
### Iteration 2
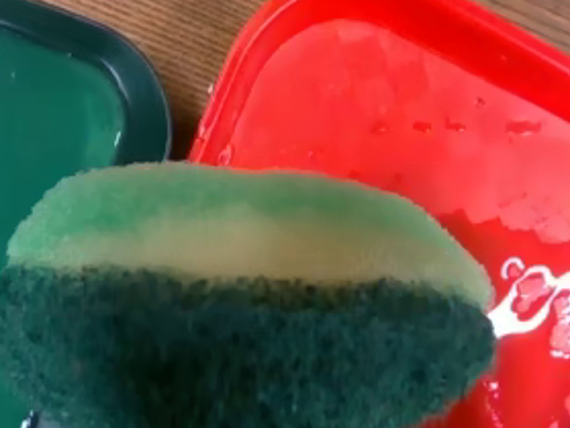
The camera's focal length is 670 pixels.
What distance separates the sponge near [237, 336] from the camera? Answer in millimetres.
62 mm
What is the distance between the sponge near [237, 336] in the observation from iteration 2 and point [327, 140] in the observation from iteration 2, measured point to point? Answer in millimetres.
159 mm
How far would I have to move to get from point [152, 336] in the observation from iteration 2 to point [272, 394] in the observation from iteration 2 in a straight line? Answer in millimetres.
13 mm

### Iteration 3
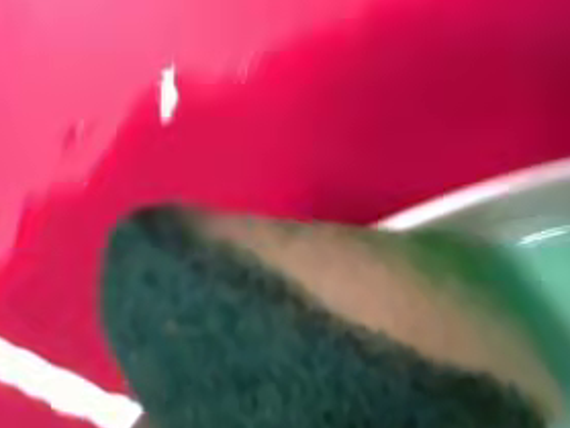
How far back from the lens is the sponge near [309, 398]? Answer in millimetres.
65 mm
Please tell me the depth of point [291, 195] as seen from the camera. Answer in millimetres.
94 mm
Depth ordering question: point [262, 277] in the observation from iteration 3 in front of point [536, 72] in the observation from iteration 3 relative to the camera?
Yes

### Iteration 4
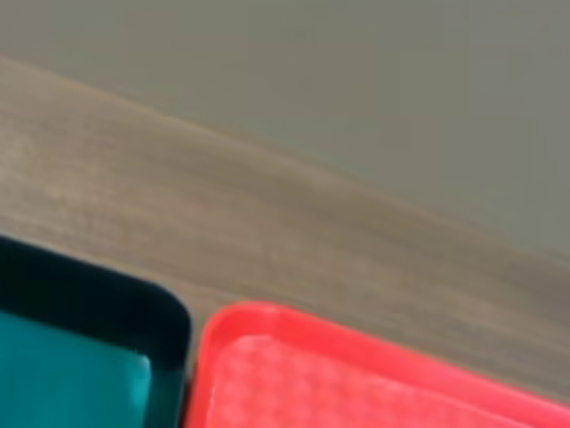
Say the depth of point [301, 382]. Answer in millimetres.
367 mm
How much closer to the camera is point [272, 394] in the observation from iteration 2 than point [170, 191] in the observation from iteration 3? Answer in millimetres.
33 mm
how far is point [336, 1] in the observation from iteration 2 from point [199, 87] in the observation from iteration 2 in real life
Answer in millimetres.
48 mm
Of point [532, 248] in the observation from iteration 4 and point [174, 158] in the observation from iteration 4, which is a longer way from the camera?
Point [532, 248] in the observation from iteration 4
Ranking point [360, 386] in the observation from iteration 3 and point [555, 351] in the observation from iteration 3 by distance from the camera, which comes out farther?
Point [555, 351] in the observation from iteration 3
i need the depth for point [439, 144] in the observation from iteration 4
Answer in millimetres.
615 mm
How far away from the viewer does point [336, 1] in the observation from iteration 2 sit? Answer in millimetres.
199 mm
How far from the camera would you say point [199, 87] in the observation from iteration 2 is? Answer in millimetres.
202 mm
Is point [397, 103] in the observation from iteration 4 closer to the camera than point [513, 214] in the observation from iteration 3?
No
